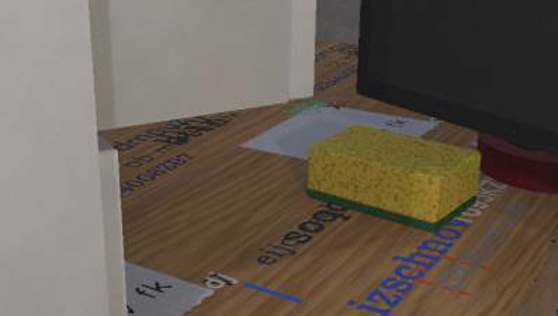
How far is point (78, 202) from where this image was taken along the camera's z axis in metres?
0.35

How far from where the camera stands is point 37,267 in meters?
0.35

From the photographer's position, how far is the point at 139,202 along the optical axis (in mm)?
616

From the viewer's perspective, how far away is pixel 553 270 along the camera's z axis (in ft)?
1.75

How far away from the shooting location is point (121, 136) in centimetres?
75.0

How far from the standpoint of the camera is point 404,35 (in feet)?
1.58

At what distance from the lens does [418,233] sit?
57.8cm

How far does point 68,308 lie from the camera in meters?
0.37

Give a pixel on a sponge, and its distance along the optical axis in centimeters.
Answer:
(394, 176), 58.3 centimeters
